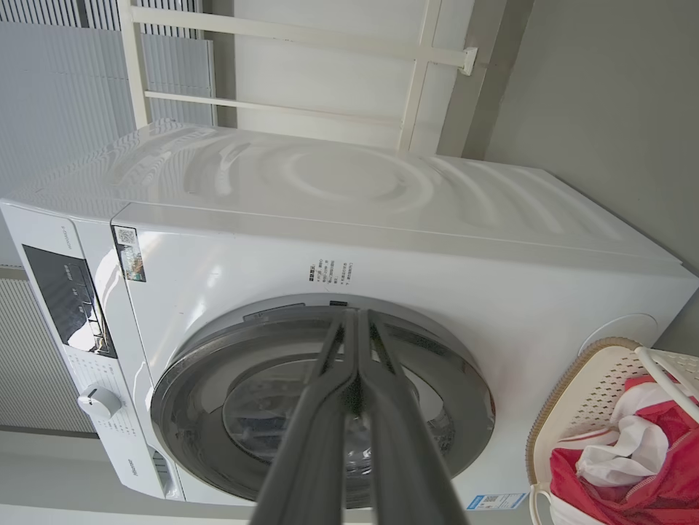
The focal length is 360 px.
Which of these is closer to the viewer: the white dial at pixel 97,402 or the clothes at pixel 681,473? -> clothes
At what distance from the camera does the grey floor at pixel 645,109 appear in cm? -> 53.1
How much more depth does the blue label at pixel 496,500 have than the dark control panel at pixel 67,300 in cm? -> 26.9
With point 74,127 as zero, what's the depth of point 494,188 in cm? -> -54.8
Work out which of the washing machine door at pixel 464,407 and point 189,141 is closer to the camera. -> washing machine door at pixel 464,407
